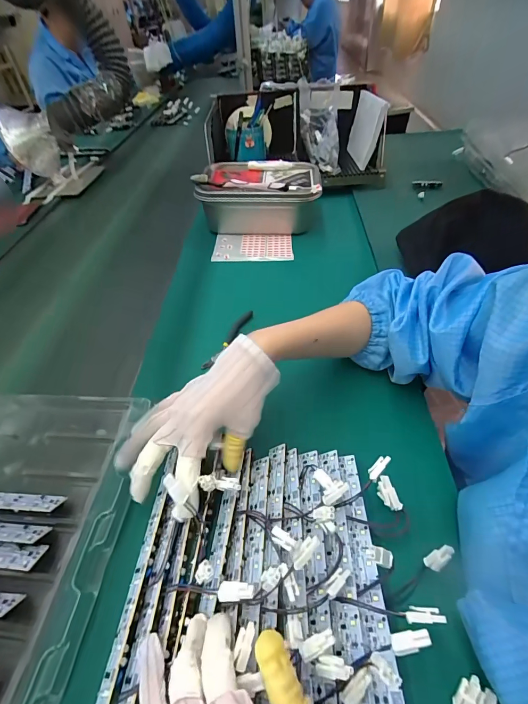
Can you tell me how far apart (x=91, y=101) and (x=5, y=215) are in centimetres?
40.0

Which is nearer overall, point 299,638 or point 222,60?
point 299,638

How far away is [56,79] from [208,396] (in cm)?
205.8

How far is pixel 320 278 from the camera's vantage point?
775 mm

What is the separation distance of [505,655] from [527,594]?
0.122 ft

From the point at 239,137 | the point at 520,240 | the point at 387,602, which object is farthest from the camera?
the point at 239,137

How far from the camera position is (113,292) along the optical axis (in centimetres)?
88.7

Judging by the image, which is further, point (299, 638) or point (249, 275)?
point (249, 275)

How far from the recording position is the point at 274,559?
285 millimetres

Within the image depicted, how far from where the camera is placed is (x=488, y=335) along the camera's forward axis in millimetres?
265

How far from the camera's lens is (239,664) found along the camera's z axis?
21.8 centimetres

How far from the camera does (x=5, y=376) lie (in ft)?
2.73

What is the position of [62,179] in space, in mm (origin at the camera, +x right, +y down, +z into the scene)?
(-555, -474, 944)

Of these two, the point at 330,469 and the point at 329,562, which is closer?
the point at 329,562

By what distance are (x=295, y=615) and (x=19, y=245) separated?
0.87m

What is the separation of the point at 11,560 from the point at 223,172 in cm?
69.4

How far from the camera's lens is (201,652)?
0.23m

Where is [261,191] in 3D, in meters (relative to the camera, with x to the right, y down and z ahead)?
(-0.004, -0.299, 0.639)

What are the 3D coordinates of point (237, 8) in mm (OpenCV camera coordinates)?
(-86, -1095, 1093)

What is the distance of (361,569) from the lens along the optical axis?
28.5 cm

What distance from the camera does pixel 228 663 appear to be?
207 millimetres

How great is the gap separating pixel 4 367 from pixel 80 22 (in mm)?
823

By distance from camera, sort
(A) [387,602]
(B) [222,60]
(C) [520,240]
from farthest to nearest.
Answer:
(B) [222,60] → (C) [520,240] → (A) [387,602]
